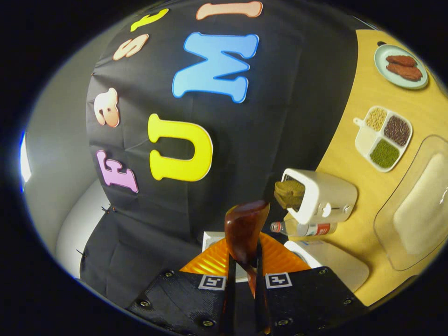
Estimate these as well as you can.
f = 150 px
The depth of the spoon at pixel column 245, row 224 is 8 cm.
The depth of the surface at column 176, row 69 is 44 cm.
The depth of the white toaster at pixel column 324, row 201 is 27 cm.
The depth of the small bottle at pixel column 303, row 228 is 32 cm.
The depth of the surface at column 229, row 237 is 9 cm.
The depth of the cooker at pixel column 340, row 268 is 18 cm.
